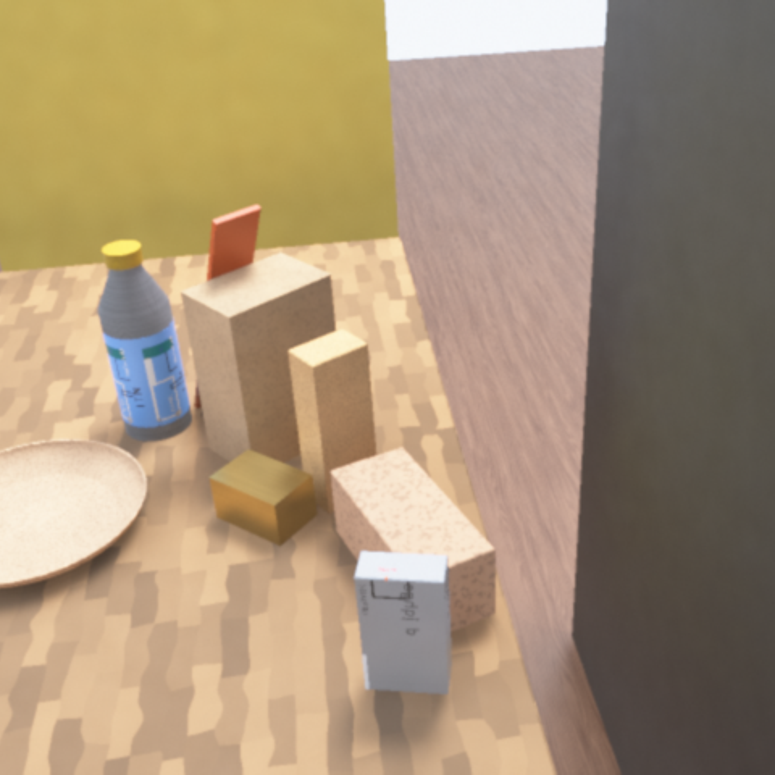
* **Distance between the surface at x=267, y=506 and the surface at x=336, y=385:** 10.2 centimetres
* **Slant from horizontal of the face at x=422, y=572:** 1°
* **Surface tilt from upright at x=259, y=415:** 0°
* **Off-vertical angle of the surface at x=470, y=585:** 0°
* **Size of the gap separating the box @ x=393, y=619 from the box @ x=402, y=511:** 1.5 centimetres
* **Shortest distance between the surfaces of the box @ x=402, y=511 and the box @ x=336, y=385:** 2.2 centimetres
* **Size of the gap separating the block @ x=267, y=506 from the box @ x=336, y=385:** 0.7 centimetres
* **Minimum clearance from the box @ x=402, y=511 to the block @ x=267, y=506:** 2.6 centimetres
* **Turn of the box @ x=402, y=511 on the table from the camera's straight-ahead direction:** 24°
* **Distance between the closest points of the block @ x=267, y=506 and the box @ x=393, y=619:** 13.6 centimetres
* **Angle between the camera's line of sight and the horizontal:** 31°
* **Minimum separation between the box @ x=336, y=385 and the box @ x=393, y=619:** 15.5 centimetres
